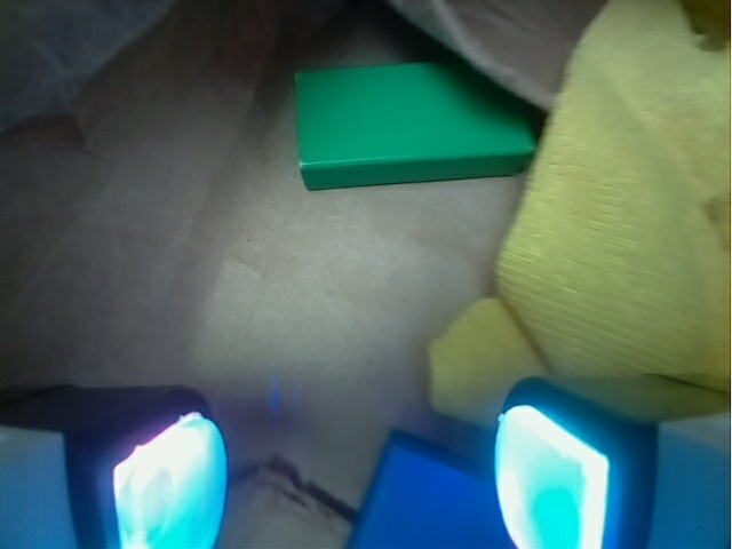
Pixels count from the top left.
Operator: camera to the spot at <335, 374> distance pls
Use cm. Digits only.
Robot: 10.0
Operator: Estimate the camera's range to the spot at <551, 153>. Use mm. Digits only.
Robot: 82
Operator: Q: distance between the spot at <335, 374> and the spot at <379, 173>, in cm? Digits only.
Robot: 5.5
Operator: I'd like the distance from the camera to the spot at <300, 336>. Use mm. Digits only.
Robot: 102
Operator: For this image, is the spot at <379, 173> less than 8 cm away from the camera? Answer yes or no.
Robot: No
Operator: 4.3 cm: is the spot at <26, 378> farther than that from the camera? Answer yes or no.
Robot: Yes
